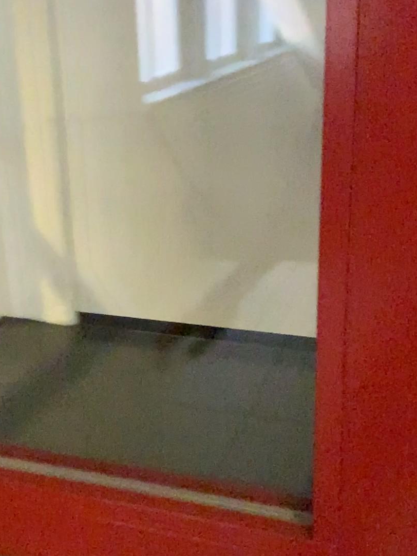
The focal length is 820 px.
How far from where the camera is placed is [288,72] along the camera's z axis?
3.25m

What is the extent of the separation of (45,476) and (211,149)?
2802 mm

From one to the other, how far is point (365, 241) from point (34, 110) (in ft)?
10.7

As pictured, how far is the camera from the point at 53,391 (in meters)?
3.27

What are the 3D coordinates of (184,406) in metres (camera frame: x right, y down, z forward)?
(-0.09, 0.49, 3.11)

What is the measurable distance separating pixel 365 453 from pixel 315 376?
7cm

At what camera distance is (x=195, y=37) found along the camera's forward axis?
3.30 m

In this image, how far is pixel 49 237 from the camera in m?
3.81

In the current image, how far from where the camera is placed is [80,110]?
3.57 m

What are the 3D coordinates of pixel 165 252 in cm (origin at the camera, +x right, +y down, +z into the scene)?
(-20, -11, 368)

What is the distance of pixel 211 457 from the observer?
9.02 ft

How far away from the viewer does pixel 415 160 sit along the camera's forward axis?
1.75 feet

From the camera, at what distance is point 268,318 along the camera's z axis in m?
3.49

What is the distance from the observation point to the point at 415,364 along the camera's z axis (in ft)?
1.90

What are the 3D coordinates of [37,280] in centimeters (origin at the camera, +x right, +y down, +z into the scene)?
(-82, 1, 391)
